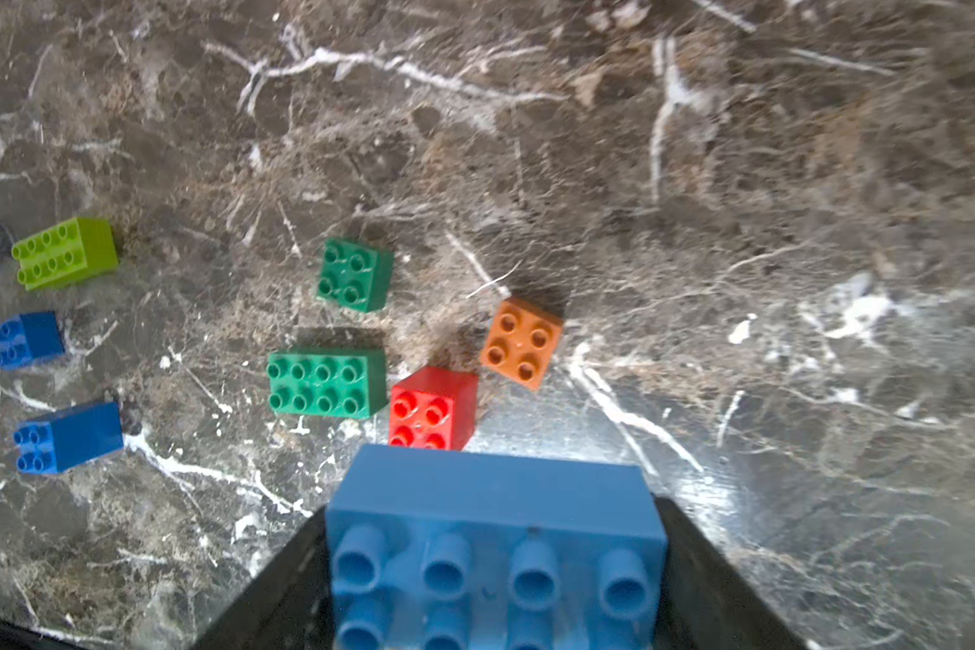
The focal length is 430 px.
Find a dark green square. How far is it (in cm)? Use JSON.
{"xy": [355, 274], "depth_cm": 22.7}
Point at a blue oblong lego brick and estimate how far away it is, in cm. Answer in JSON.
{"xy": [493, 515], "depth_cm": 8.0}
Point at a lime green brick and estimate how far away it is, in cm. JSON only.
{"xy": [66, 251], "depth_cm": 27.8}
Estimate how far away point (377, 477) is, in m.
0.088
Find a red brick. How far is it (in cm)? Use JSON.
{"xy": [432, 407], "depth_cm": 19.6}
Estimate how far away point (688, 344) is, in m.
0.203
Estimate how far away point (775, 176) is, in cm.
18.9
